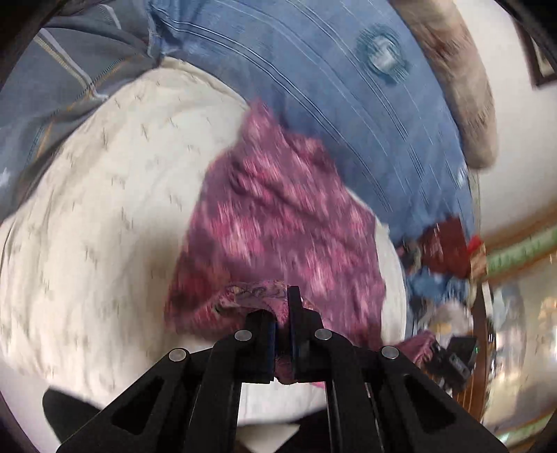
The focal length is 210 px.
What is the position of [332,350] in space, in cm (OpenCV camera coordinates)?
(2.0, 4.2, 6.9)

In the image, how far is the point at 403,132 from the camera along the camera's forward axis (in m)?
0.434

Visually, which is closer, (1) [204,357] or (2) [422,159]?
(1) [204,357]

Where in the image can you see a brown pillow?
[460, 87]

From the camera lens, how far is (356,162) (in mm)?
485

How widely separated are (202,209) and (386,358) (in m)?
0.208

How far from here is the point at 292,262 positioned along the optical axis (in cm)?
28.3

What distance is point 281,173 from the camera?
324mm

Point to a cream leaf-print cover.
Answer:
(104, 223)

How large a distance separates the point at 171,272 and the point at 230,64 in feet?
1.213

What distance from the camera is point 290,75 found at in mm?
327

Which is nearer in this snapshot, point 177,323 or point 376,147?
point 177,323

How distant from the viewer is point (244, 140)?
30.4 centimetres

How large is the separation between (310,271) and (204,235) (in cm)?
16.2

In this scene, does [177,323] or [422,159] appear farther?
[422,159]

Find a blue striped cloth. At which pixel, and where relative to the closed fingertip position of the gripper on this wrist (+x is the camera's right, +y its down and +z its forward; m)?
(348, 91), offset (0.147, -0.338, 0.229)

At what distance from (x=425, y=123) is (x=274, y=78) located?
1.344 ft

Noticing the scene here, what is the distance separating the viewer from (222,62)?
289mm

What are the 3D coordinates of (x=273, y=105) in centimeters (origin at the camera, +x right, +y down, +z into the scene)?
(-1.0, -25.6, 36.8)

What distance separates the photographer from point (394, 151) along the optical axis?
1.540 feet
